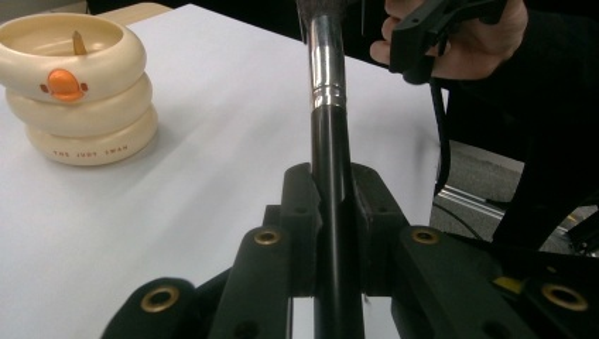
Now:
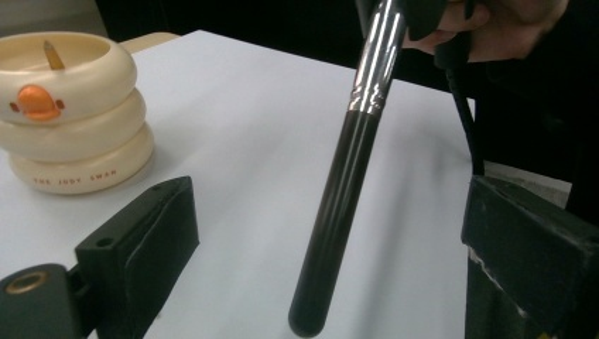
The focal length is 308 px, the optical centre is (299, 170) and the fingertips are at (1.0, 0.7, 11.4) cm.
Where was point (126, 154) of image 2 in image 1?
[135, 131]
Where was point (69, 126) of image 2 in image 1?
[89, 105]
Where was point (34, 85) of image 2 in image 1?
[62, 69]
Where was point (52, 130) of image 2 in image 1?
[74, 109]
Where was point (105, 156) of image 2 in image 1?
[116, 132]
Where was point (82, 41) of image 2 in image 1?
[93, 23]
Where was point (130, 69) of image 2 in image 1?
[141, 54]
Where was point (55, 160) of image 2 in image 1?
[73, 135]
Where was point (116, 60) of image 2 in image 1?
[130, 45]
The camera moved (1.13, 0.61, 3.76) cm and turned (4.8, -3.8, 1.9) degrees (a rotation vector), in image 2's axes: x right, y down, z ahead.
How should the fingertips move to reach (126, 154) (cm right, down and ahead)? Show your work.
In image 1: (135, 131)
Lens distortion: small
With the camera's turn undone = (135, 131) rotated by (-4.8, 3.8, -1.9) degrees = (161, 163)
Disparity in x = 161 - 126 = 35 px
Pixels from centre = 161 - 299 = -138 px
Depth = (focal length × move right - pixels from centre × move ahead) / disparity = (308 × 1.13 - (-138) × 3.76) / 35 = (348.04 - (-518.88)) / 35 = 866.92 / 35 = 24.8 cm
Right of the camera ≈ -14.1 cm
Down from the camera ≈ -1.3 cm
Offset = (right, down, depth) - fingertips = (-14.1, -1.3, 24.8) - (1.0, 0.7, 11.4) = (-15.1, -2.0, 13.4) cm
If I closed now, would that point be between the fingertips? no
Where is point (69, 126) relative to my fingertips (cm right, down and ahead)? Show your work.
In image 1: (89, 105)
Lens distortion: small
With the camera's turn undone = (89, 105) rotated by (-4.8, 3.8, -1.9) degrees = (119, 140)
Disparity in x = 119 - 69 = 50 px
Pixels from centre = 119 - 299 = -180 px
Depth = (focal length × move right - pixels from centre × move ahead) / disparity = (308 × 1.13 - (-180) × 3.76) / 50 = (348.04 - (-676.8)) / 50 = 1024.84 / 50 = 20.5 cm
Right of the camera ≈ -15.5 cm
Down from the camera ≈ -2.9 cm
Offset = (right, down, depth) - fingertips = (-15.5, -2.9, 20.5) - (1.0, 0.7, 11.4) = (-16.5, -3.6, 9.1) cm
If I closed now, would that point be between the fingertips? no
